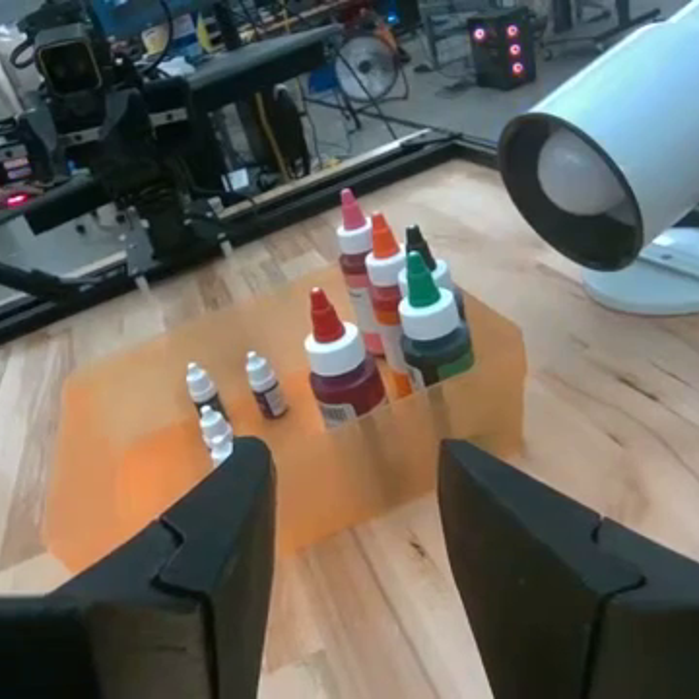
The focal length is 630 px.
Q1. Where does the holder located at x=160, y=466 sit laterally compared with the fingertips?
A1. left by 10.5 cm

Q2. Work out whether, in its camera frame, the gripper shifts up or down to point straight at the holder located at x=160, y=466.
A2. down

Q3. What advance is still needed to bring the fingertips level with the holder located at x=160, y=466?
A3. 27.8 cm

